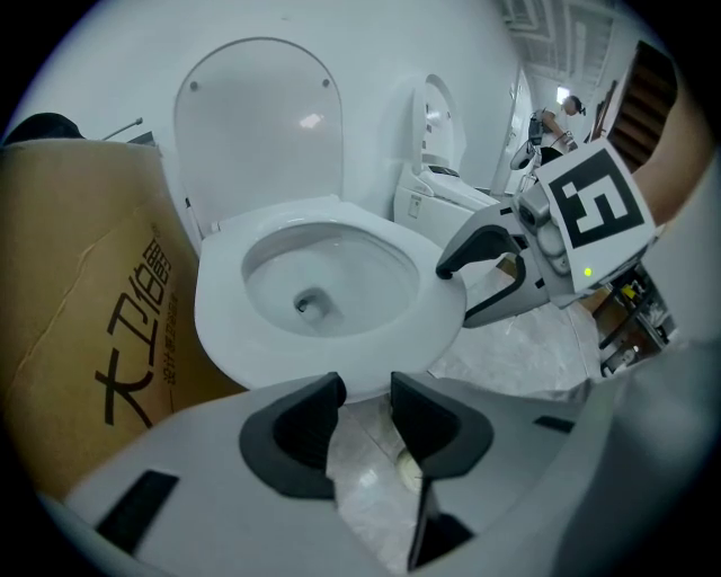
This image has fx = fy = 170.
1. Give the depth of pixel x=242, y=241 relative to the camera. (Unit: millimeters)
252
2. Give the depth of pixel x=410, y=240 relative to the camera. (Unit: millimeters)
273
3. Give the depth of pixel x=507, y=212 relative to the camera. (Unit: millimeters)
130
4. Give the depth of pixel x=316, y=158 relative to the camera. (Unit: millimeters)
333
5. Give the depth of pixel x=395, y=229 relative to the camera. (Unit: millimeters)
307
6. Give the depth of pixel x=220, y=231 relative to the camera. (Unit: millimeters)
267
